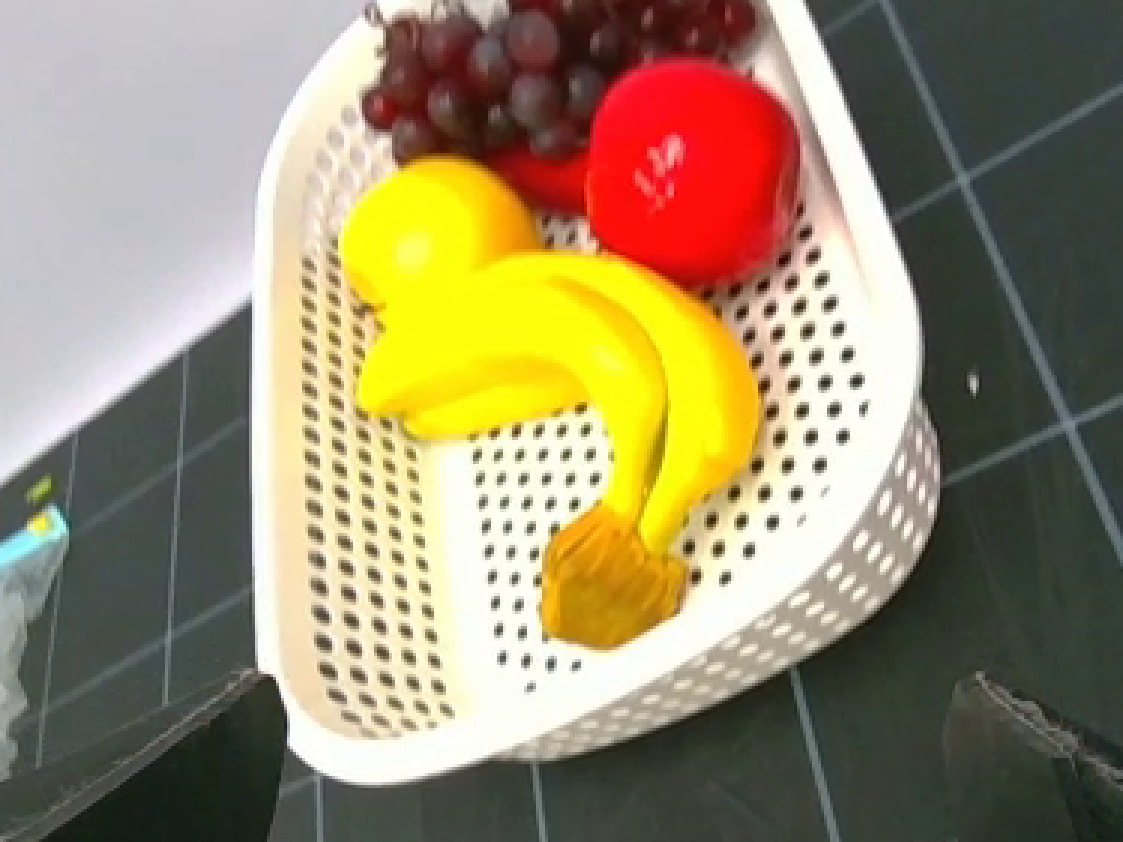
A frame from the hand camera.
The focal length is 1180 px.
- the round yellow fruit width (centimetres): 7.1
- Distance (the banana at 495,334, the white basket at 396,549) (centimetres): 9.8
